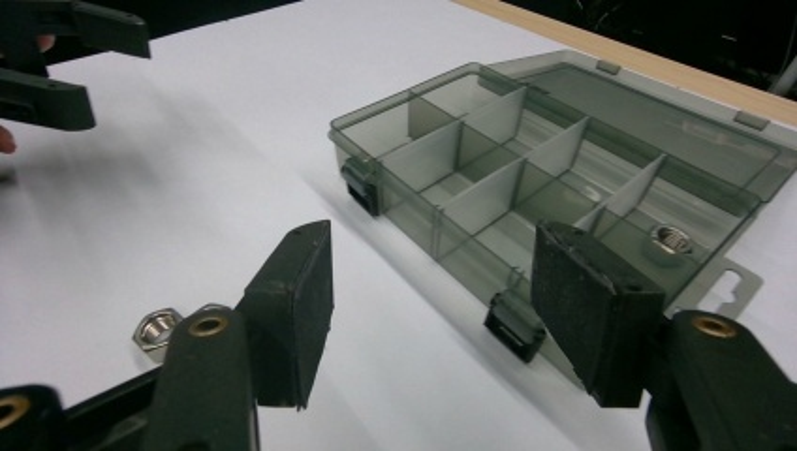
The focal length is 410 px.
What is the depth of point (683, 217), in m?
0.244
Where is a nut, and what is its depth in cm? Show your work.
Pixel: (156, 326)
Edge pixels: (145, 352), (167, 309)
Size in the image = √((167 − 145)² + (352 − 309)²) = 48 px
Actual size ≈ 2.1 cm
Depth = focal length × actual size / size in the image = 410 × 2.1 / 48 = 17.9 cm
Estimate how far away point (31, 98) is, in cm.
18.4
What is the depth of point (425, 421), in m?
0.170
